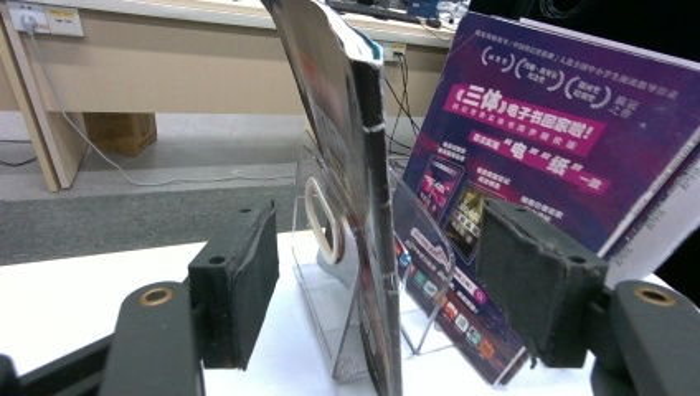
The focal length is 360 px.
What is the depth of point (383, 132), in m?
0.083
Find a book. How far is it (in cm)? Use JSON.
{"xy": [560, 131], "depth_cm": 24.4}
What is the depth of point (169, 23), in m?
1.205
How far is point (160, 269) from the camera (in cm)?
36.0
